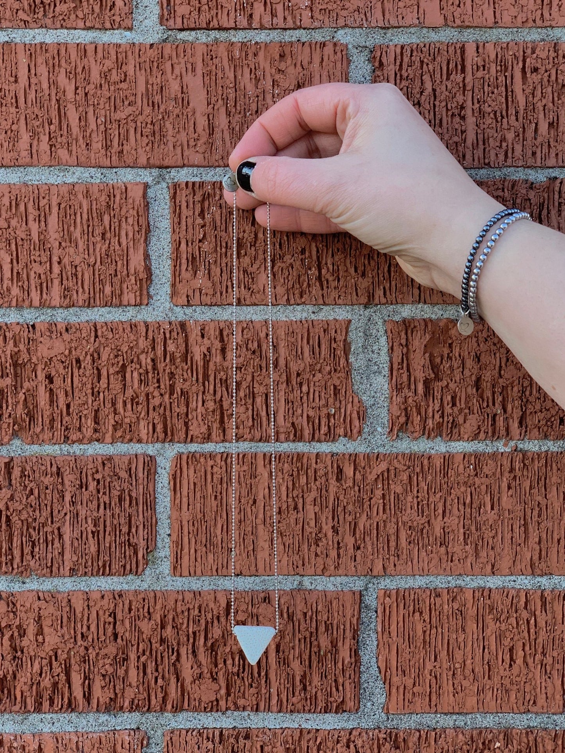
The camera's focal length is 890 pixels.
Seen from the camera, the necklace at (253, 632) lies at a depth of 43.1 cm.
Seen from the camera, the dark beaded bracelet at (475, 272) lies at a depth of 39.7 cm.
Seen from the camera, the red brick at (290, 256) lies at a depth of 44.9 cm.
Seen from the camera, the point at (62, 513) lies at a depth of 45.3 cm.
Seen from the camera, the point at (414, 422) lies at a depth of 45.1 cm.
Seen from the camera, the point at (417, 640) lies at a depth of 45.1 cm.
